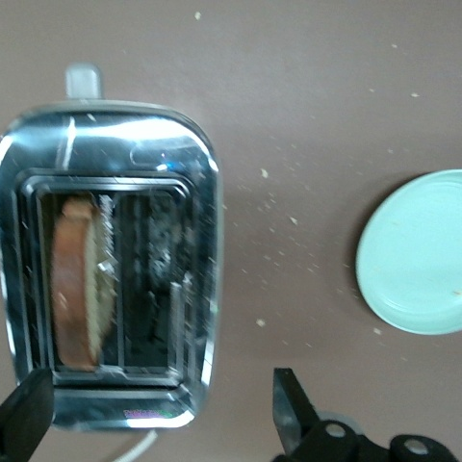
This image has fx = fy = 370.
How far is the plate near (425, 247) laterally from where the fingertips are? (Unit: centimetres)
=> right 29 cm
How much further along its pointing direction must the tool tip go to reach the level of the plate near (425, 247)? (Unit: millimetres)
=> 280 mm
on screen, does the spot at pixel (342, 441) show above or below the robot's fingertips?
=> below
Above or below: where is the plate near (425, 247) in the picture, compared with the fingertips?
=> above
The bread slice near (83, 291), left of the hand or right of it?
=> left
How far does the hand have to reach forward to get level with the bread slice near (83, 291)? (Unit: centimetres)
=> 5 cm
